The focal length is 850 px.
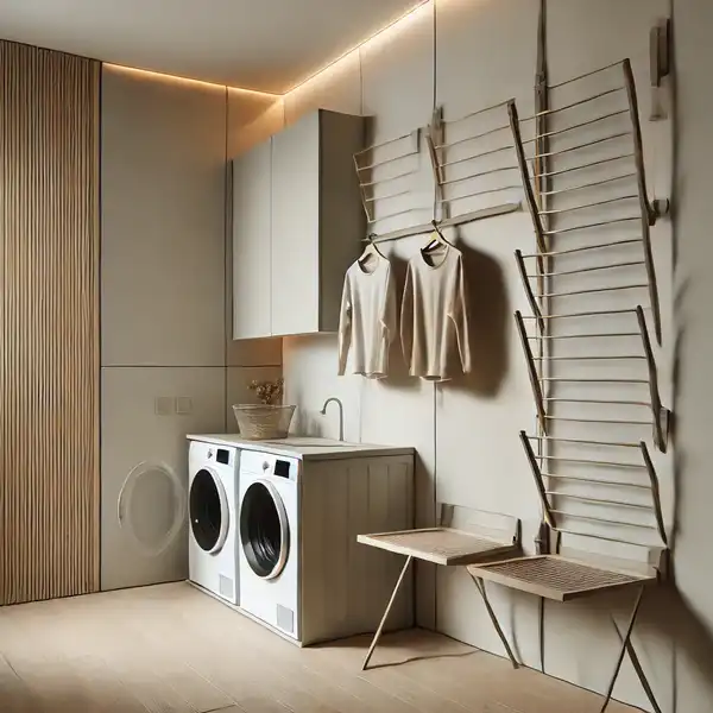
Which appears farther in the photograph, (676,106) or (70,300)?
(70,300)

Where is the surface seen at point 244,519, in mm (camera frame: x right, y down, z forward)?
(-538, 783, 4066)

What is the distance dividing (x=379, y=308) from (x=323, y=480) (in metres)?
0.81

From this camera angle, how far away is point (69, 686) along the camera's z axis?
3.11 m

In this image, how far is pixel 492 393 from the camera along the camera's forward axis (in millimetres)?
3447

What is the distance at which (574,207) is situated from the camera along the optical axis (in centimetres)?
309

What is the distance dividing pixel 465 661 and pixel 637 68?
2.29m

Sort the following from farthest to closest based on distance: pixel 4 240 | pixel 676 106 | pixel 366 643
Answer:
pixel 4 240 → pixel 366 643 → pixel 676 106

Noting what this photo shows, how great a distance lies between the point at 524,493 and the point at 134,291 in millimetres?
2455

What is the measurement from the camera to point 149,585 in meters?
4.62

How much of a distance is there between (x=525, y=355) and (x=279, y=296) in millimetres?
1696

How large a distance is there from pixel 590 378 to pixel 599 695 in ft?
3.62

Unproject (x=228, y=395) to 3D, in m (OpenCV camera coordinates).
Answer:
(-0.74, 0.22, 4.92)

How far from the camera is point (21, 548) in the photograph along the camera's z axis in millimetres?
4285

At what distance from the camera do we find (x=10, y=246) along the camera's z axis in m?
4.26

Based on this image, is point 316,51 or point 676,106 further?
point 316,51

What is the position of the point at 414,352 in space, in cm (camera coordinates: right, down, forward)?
(25, -2, 363)

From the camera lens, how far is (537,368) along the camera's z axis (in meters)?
3.23

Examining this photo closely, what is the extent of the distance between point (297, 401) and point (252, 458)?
34.8 inches

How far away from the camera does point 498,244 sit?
3436 millimetres

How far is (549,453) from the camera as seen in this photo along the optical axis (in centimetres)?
317

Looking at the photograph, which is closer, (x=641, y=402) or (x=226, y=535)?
(x=641, y=402)

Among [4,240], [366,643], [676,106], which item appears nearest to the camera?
[676,106]
